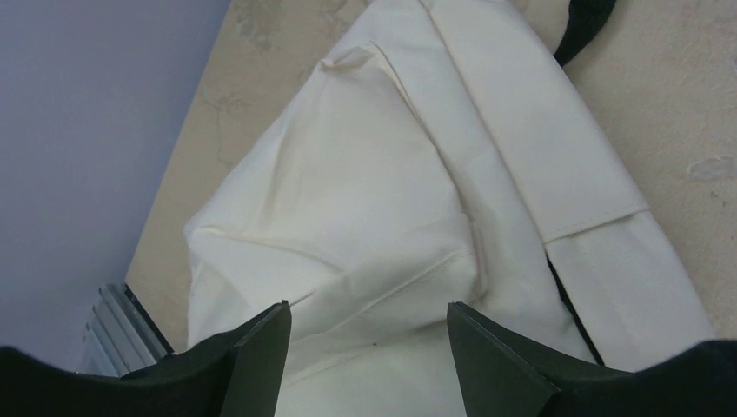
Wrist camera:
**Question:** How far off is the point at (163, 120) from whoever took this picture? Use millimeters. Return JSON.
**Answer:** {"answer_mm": 512}

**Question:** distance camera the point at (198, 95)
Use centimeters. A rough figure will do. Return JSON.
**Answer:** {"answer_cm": 50}

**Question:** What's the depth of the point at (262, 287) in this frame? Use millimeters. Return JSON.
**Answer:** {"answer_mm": 200}

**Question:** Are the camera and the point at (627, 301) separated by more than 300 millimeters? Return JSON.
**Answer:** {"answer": false}

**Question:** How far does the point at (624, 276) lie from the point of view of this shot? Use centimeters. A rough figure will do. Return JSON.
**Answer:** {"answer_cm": 16}

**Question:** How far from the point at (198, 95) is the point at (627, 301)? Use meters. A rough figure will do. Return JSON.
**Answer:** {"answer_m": 0.52}

